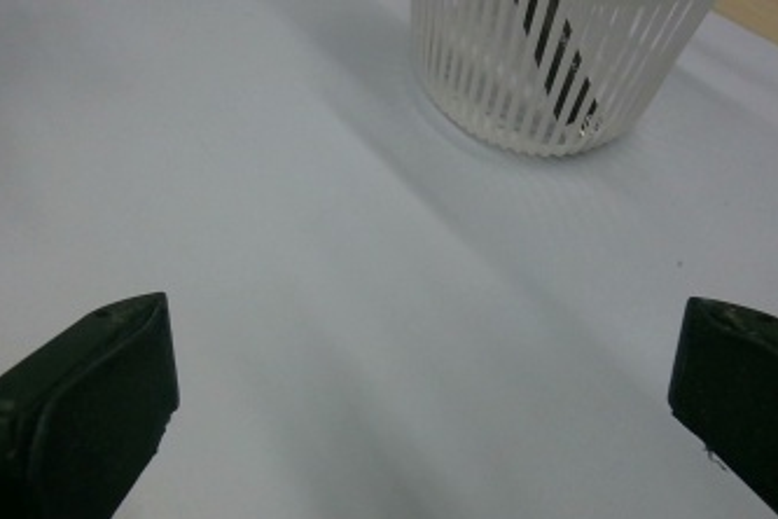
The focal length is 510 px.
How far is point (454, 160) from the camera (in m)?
0.249
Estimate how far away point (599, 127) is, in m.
0.230
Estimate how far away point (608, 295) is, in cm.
20.8
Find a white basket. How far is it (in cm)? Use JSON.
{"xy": [540, 68], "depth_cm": 20.1}
